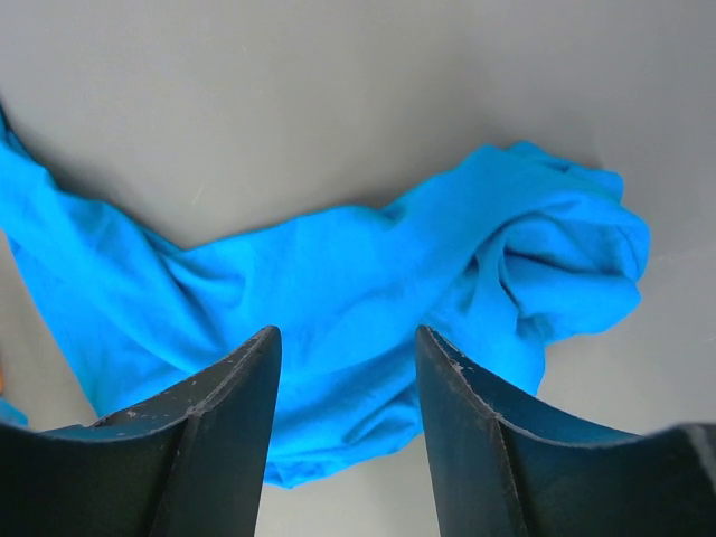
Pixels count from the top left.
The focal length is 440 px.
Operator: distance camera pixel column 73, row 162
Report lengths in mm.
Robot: 364
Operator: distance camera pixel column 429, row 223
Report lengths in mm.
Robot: 231
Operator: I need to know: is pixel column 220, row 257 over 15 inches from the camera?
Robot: nope
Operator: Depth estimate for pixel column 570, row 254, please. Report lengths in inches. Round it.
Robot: 8
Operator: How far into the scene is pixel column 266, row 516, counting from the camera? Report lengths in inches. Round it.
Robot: 14
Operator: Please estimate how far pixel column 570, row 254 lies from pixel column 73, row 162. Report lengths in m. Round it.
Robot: 0.38
